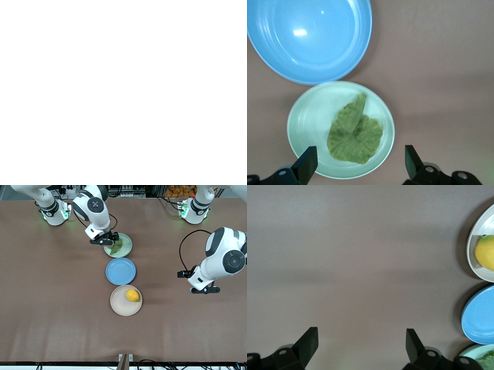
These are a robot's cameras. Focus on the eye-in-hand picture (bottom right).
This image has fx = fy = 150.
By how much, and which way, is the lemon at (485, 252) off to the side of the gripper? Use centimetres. 24.7 centimetres right
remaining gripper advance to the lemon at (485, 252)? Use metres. 0.155 metres
